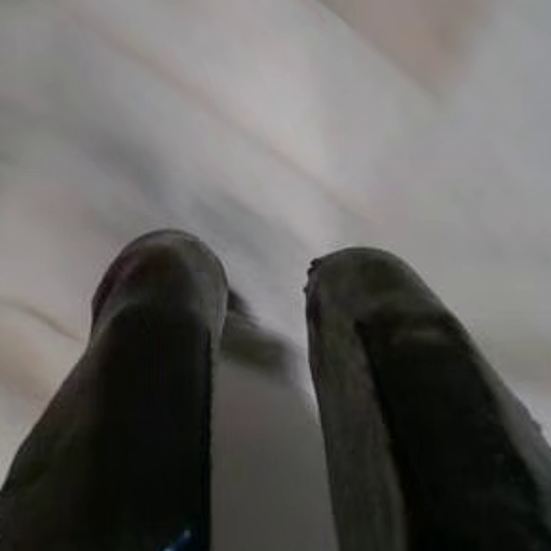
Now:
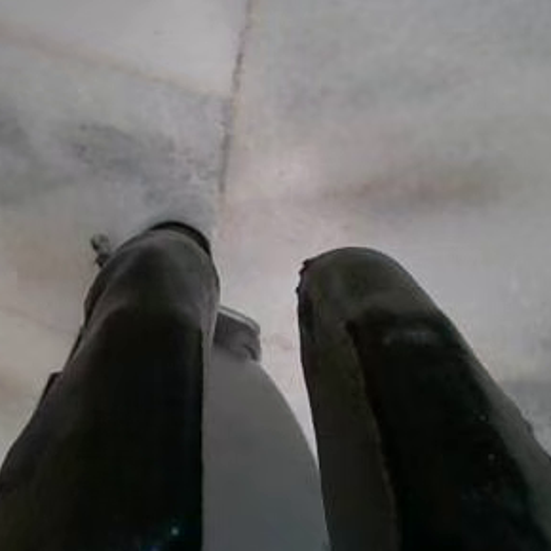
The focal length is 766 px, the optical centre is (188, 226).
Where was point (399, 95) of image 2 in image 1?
[524, 266]
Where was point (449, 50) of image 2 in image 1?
out of view
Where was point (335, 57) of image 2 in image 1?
[477, 211]
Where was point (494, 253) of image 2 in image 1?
out of view
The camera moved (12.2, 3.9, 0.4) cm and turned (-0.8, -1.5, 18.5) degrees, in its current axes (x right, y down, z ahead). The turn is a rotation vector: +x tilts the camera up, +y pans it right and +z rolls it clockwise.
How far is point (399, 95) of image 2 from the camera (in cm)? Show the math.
Same point in image 1: (524, 266)
Lens distortion: small
Corrected for the turn = (524, 266) rotated by (0.8, 1.5, -18.5) degrees = (542, 143)
Parallax in x = 542 − 399 = 143 px
Pixels from centre = 542 − 188 = 354 px
Depth = (focal length × move right − pixels from centre × move ahead) ÷ parallax = (766 × 12.2 − 354 × 0.4) ÷ 143 = (9345.2 − 141.6) ÷ 143 = 9203.6 ÷ 143 = 64.4 cm
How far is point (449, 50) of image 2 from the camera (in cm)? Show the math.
Same point in image 1: out of view, so can't triangulate
Depth by eye ≈ 64.1 cm
